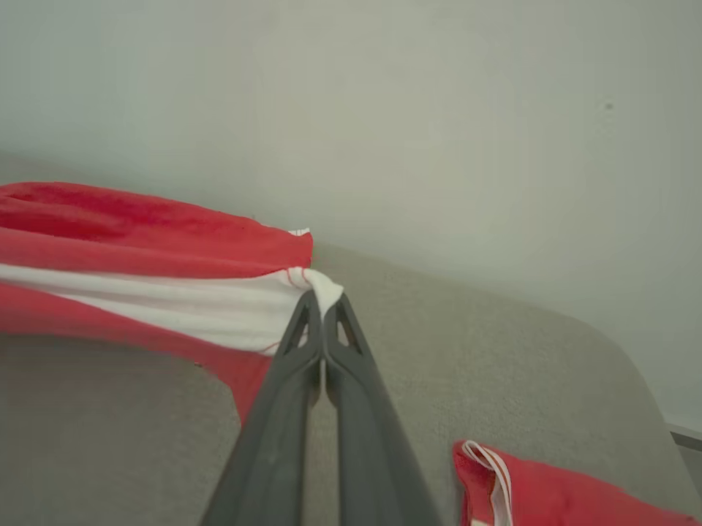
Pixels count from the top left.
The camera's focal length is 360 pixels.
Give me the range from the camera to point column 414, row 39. 43.2 cm, roughly.
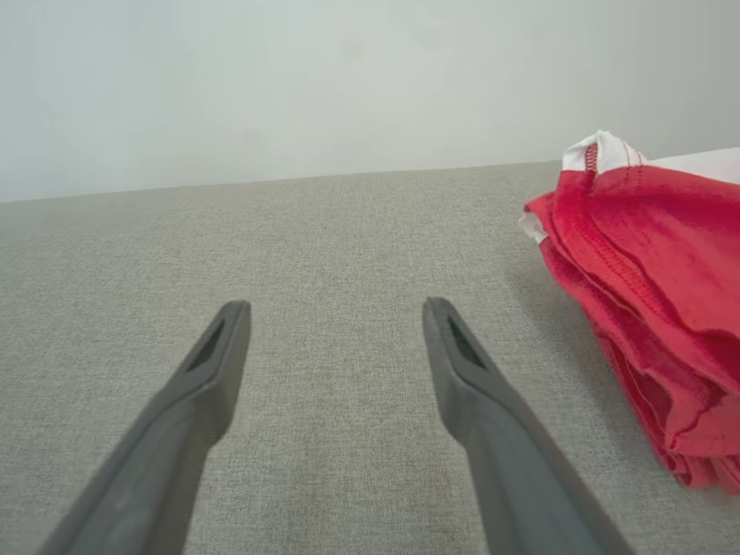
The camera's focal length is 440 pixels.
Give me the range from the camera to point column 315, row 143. 61.4 cm, roughly.
